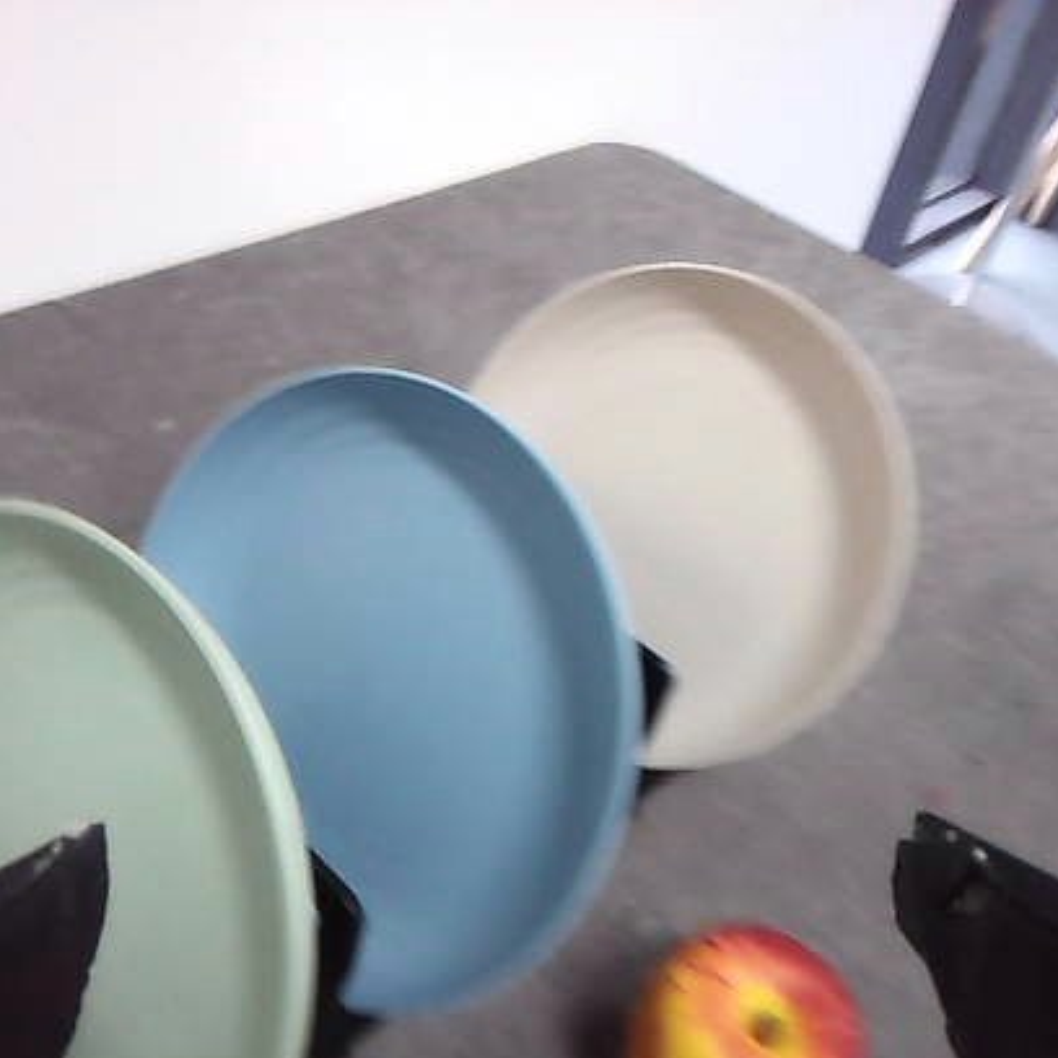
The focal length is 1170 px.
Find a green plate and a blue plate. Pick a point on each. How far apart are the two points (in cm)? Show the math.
Green plate: pixel (9, 685), depth ≈ 34.1 cm
Blue plate: pixel (400, 574), depth ≈ 39.4 cm
Offset across the image ≈ 11.3 cm
Depth offset = 39.4 - 34.1 = 5.3 cm
Distance = sqrt(offset across the image^2 + depth offset^2) = sqrt(11.3^2 + 5.3^2) = 12.5 cm
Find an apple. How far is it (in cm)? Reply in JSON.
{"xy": [745, 1028], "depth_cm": 35.8}
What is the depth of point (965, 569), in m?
0.659
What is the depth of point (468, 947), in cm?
36.9
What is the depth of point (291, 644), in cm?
42.0
